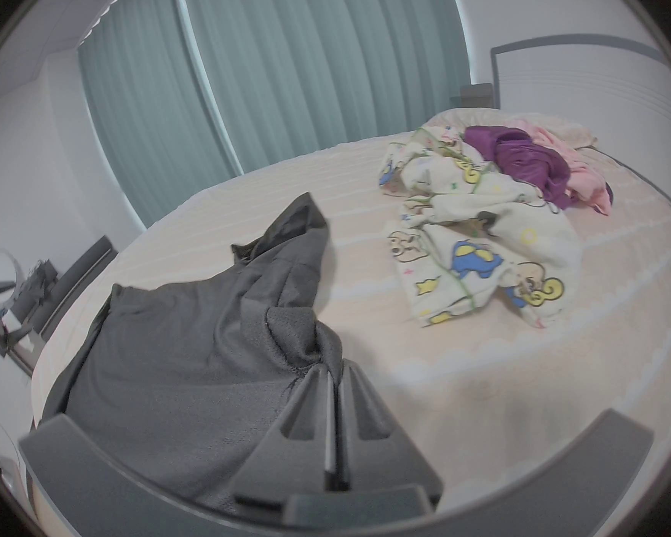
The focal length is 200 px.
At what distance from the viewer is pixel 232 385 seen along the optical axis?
0.12 metres

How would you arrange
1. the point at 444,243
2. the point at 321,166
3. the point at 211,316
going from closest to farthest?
the point at 444,243
the point at 211,316
the point at 321,166

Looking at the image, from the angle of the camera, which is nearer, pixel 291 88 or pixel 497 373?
pixel 497 373

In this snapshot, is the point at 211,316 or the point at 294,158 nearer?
the point at 211,316

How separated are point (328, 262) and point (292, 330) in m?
0.11

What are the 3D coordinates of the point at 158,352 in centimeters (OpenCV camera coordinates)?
(-18.4, 8.9, 15.2)

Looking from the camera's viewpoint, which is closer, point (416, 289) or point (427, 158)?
point (416, 289)

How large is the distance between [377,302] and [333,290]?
0.04 m

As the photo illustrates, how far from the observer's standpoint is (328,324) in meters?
0.15

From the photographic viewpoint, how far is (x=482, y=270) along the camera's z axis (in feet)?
0.36

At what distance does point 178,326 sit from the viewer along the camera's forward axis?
0.17 m

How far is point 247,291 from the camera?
17.6 centimetres

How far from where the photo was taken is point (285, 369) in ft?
0.38

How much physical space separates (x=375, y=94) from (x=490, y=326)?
144.5cm

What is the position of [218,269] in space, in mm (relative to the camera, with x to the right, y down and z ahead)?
(-172, 2, 262)

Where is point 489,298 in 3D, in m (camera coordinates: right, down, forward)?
(0.120, 0.024, 0.129)

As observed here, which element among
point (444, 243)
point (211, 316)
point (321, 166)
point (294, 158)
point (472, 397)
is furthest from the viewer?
point (294, 158)

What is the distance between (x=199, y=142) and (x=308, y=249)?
1734 millimetres

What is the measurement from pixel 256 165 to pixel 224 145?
0.985 ft

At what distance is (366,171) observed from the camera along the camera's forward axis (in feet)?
1.41

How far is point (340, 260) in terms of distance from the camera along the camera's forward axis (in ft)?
0.68

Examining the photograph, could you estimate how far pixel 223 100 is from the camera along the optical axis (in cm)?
98.8

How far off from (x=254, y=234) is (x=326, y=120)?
1220mm
